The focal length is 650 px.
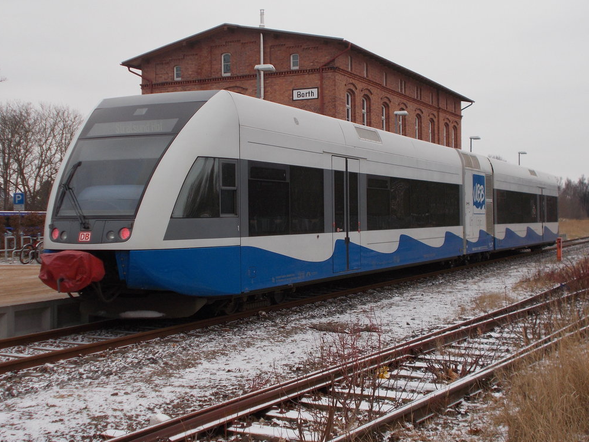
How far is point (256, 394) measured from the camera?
5.26 metres

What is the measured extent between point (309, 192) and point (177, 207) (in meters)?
3.03

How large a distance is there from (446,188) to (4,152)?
45157 mm

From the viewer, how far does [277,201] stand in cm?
988

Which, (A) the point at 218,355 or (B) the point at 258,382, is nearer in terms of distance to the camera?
(B) the point at 258,382

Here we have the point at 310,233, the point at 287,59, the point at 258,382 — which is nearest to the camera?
the point at 258,382

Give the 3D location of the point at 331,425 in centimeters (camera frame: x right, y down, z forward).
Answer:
(24, 132, 420)

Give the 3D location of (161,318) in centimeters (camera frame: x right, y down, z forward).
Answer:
(-206, 152, 1007)

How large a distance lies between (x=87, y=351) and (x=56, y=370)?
79cm

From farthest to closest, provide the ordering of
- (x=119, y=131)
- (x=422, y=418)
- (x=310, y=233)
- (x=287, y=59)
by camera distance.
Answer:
1. (x=287, y=59)
2. (x=310, y=233)
3. (x=119, y=131)
4. (x=422, y=418)

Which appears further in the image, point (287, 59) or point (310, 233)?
point (287, 59)

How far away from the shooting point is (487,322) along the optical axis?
28.5 feet

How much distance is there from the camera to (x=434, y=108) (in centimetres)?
4877

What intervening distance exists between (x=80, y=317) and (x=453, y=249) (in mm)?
10081

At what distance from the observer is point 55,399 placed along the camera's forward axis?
551 cm

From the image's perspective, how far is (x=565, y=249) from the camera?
2765 centimetres

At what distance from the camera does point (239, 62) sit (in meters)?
37.2

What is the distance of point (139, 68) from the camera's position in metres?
40.6

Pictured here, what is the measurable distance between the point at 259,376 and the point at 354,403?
121cm

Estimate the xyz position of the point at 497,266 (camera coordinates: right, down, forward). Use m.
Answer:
(6.00, 1.34, 19.37)

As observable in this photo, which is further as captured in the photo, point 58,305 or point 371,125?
point 371,125

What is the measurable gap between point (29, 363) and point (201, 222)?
276 cm

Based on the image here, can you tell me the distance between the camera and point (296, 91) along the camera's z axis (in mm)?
34928
